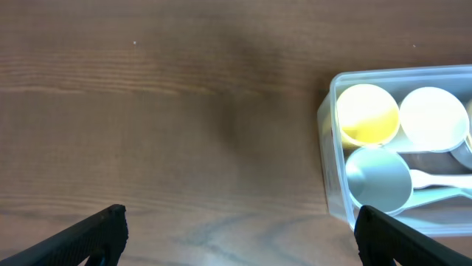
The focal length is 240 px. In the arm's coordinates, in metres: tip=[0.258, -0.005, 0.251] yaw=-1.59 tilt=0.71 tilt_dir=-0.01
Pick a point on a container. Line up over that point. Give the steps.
Container: pixel (441, 219)
Going straight down, the gripper lands at: (238, 202)
Offset right in the picture ≈ 0.292 m
Offset up in the picture ≈ -0.020 m
Picture right, in the arm's axes = (cos(yaw), sin(yaw)) = (cos(-1.59), sin(-1.59)) = (-0.019, -1.000)
Picture up, in the arm's axes = (-sin(yaw), cos(yaw)) = (1.000, -0.019)
Move = offset right * picture right + offset up * picture up = 0.292 * (-0.019, -1.000) + (-0.020) * (1.000, -0.019) = (-0.026, -0.292) m
New position = tip + move = (0.258, -0.005) + (-0.026, -0.292) = (0.232, -0.297) m
Length of the move = sqrt((-0.026)^2 + (-0.292)^2) = 0.293 m
Lined up before moving (within 0.02 m)? 0.293 >= 0.02, so no
